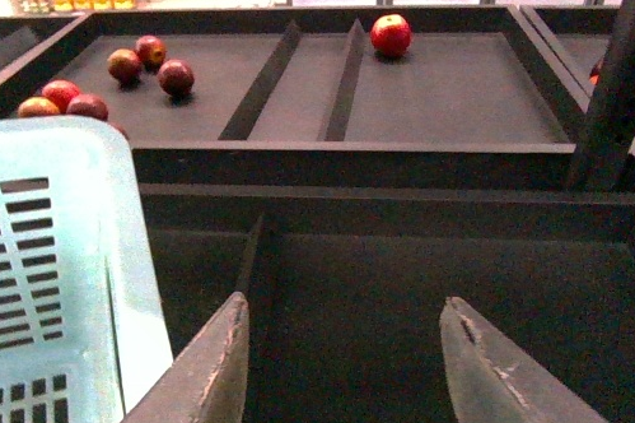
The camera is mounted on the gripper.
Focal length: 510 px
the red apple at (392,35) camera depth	113.5 cm.
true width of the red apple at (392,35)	9.2 cm.
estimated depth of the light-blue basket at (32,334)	36.9 cm.
